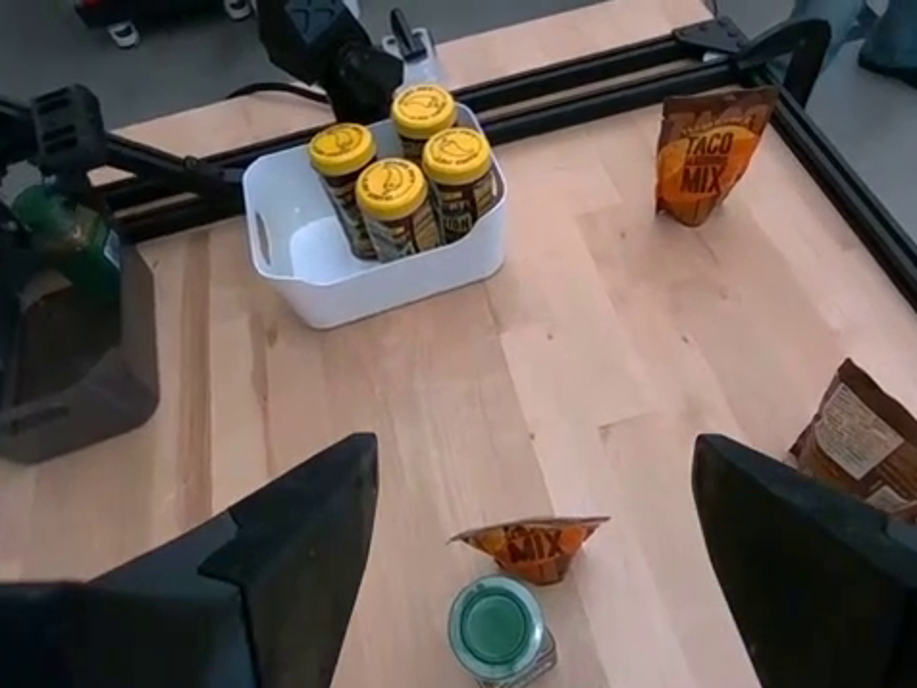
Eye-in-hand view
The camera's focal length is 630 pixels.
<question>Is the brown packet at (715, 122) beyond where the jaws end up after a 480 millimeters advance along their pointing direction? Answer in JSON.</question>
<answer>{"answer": false}</answer>
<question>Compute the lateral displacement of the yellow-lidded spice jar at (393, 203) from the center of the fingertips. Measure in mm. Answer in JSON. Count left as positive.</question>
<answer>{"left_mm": 68}</answer>
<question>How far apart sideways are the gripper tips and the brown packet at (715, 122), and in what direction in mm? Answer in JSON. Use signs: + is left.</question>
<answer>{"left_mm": -161}</answer>
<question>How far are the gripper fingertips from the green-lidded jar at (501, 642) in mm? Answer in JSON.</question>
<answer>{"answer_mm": 207}</answer>
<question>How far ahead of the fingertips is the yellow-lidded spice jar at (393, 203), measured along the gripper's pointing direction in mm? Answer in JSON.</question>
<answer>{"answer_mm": 342}</answer>
